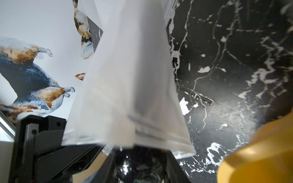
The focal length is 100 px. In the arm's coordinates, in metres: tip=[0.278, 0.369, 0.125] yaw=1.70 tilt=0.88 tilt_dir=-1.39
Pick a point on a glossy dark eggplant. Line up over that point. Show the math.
Glossy dark eggplant: at (138, 166)
Where the gripper would land: (198, 104)
Error right in the picture ≈ 0.012 m (measured in the arm's xy plane; from this camera angle, the point appears left of the landing spot)
Error up in the picture ≈ 0.013 m (measured in the arm's xy plane; from this camera angle, the point appears below the landing spot)
Picture right, in the arm's axes = (cos(yaw), sin(yaw)) = (cos(1.70), sin(1.70)) = (-0.129, 0.992)
Picture up, in the arm's axes = (-sin(yaw), cos(yaw)) = (-0.992, -0.129)
Move = error right · picture right + error up · picture up = 0.012 · (-0.129, 0.992) + 0.013 · (-0.992, -0.129) = (-0.014, 0.010) m
Target = tip + move = (0.278, 0.369) + (-0.014, 0.010) = (0.264, 0.379) m
Length of the move = √((-0.014)² + 0.010²) = 0.017 m
Already lined up (within 0.02 m)? 0.017 < 0.02, so yes
